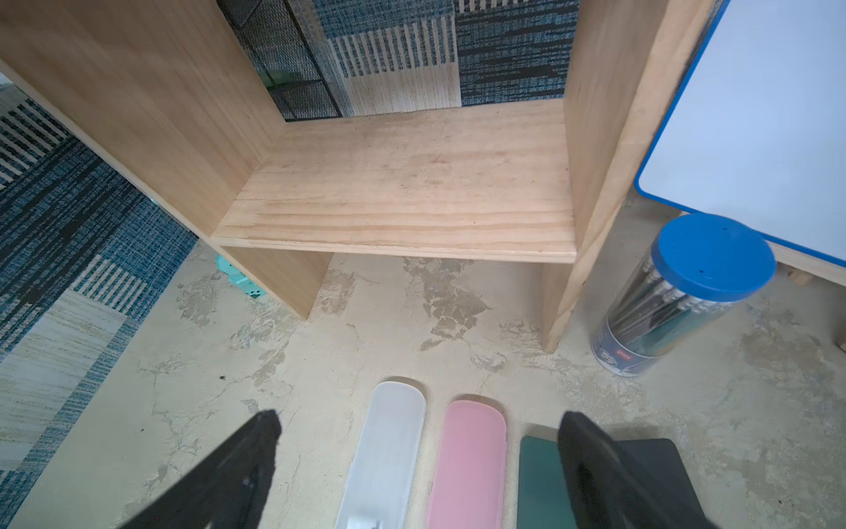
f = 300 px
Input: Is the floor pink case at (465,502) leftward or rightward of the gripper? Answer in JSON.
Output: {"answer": "right"}
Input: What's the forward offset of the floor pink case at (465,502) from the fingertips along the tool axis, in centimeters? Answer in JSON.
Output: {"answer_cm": 12.5}
